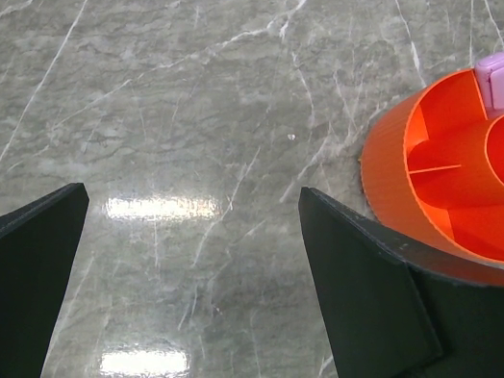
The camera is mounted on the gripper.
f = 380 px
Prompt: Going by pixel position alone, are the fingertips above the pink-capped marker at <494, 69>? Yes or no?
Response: No.

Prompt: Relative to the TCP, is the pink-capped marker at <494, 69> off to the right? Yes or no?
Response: Yes.

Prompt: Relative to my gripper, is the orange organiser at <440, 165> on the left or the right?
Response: Right.

